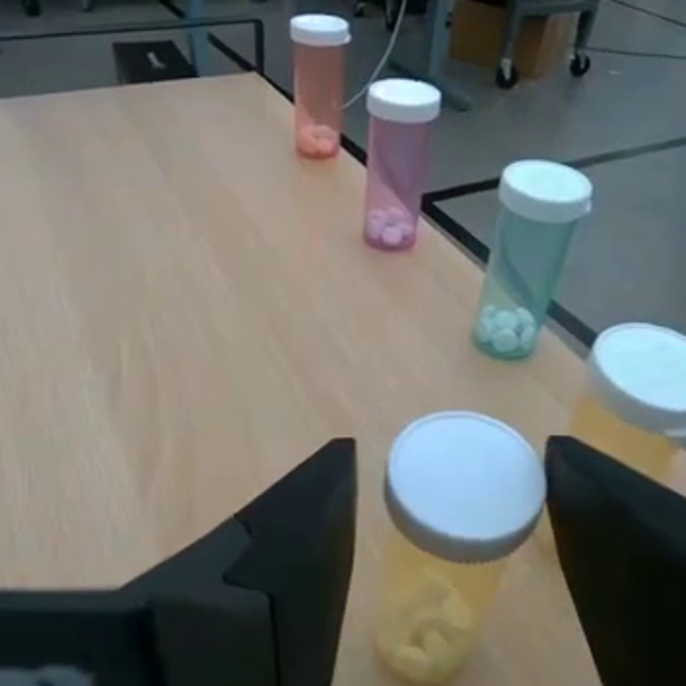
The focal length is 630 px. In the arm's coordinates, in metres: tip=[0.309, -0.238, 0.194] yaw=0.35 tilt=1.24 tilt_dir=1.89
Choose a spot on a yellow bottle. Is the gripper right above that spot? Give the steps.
Yellow bottle: at (444, 554)
Spot straight below the gripper: (450, 460)
Error right in the picture ≈ -0.001 m
Error up in the picture ≈ -0.015 m
Picture right, in the arm's axes = (cos(yaw), sin(yaw)) = (cos(0.35), sin(0.35)) = (0.939, 0.343)
Picture up, in the arm's axes = (-sin(yaw), cos(yaw)) = (-0.343, 0.939)
Move = error right × picture right + error up × picture up = -0.001 × (0.939, 0.343) + (-0.015) × (-0.343, 0.939) = (0.004, -0.014) m
Goal = tip + move = (0.309, -0.238) + (0.004, -0.014) = (0.313, -0.252) m
Length of the move = √(0.004² + (-0.014)²) = 0.015 m
Lined up (within 0.02 m)? 0.015 < 0.02, so yes
